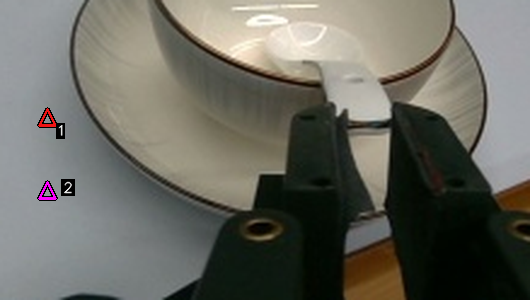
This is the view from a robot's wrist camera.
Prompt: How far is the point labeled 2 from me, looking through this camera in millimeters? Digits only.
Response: 198

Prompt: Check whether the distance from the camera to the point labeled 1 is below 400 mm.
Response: Yes

